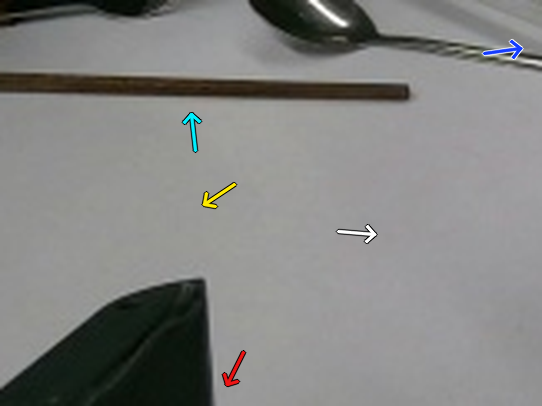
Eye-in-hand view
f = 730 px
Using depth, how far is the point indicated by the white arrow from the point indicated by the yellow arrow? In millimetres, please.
59mm

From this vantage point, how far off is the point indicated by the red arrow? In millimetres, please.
178mm

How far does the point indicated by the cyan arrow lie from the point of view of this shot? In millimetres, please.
273mm

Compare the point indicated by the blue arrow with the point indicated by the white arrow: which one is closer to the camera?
The point indicated by the white arrow

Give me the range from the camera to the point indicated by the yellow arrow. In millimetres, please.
232mm

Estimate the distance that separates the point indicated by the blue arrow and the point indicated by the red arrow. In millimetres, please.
150mm

